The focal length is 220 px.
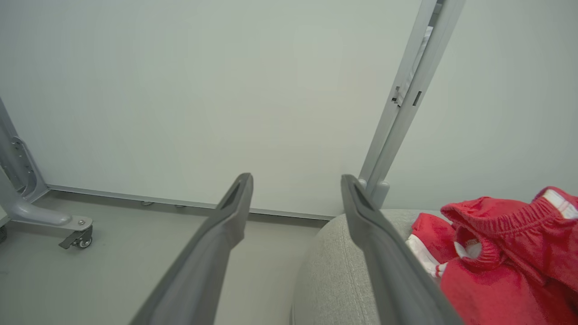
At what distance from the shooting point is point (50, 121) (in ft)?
1.79

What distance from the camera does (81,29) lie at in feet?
1.45

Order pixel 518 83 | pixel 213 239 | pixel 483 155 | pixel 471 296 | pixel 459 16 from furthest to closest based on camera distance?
pixel 483 155 → pixel 518 83 → pixel 459 16 → pixel 471 296 → pixel 213 239

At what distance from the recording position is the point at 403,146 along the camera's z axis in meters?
0.59

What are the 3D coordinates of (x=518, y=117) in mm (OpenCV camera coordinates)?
(588, -114, 541)

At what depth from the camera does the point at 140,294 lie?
1.683 ft

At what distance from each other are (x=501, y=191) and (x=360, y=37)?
0.65 meters

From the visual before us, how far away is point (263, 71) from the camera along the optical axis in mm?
495

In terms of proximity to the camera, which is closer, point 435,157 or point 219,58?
point 219,58

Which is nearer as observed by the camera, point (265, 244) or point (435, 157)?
point (435, 157)

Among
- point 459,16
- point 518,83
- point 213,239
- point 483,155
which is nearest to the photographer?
point 213,239

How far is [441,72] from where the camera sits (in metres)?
0.49

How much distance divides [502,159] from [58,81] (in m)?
1.17

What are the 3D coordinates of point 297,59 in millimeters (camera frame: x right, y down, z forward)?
(20, -224, 482)

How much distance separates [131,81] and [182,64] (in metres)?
0.13

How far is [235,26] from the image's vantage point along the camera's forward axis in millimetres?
449

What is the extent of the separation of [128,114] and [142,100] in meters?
0.06

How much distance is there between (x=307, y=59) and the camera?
1.585 ft

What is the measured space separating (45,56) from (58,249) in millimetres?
497

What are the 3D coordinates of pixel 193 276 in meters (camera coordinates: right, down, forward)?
(-0.027, 0.033, 0.063)

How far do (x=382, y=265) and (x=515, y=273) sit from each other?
22.4cm

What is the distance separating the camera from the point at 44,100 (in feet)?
1.70

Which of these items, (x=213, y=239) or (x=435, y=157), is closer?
(x=213, y=239)
